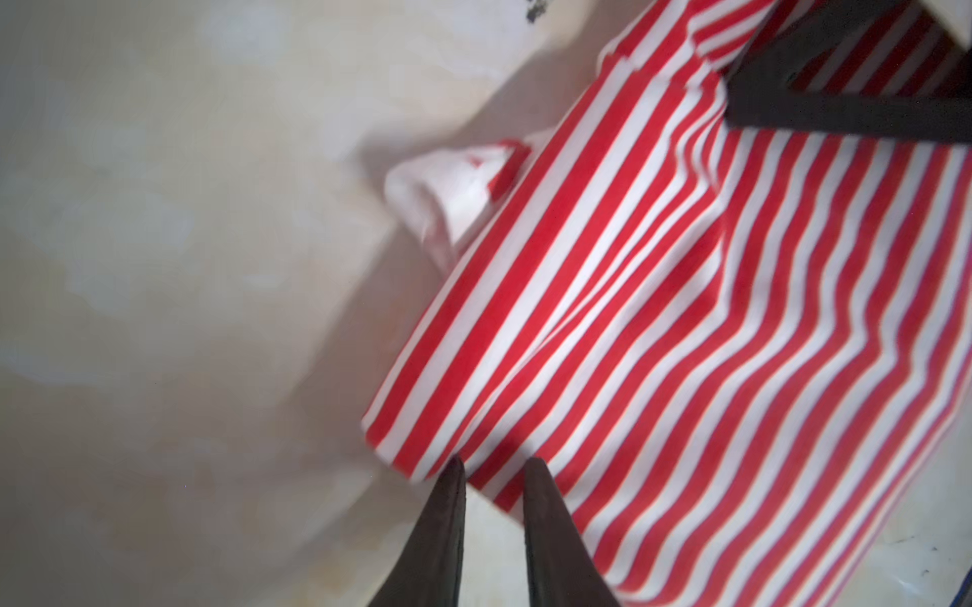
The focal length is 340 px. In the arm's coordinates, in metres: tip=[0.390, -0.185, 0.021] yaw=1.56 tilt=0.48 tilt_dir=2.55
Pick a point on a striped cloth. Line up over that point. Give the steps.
Striped cloth: pixel (696, 325)
Where the gripper would land: (486, 488)
Offset right in the image ≈ 0.062 m
Offset up in the image ≈ 0.041 m
Image right, in the arm's axes = (cos(yaw), sin(yaw)) = (cos(1.56), sin(1.56)) = (0.011, 1.000)
Image up, in the arm's axes = (-sin(yaw), cos(yaw)) = (-1.000, 0.011)
Move = offset right × image right + offset up × image up = 0.062 × (0.011, 1.000) + 0.041 × (-1.000, 0.011) = (-0.040, 0.062) m
Goal = tip + move = (0.390, -0.185) + (-0.040, 0.062) = (0.350, -0.123) m
Length of the move = √((-0.040)² + 0.062²) = 0.074 m
Already lined up (within 0.02 m)? 0.074 ≥ 0.02, so no
